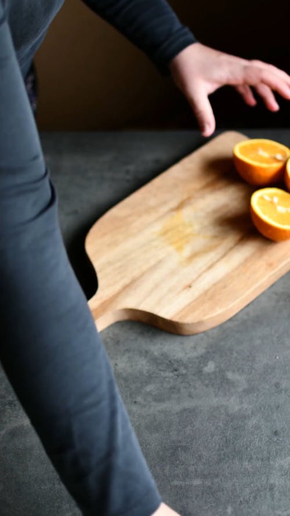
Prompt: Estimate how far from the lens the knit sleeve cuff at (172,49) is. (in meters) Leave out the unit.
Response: 1.61

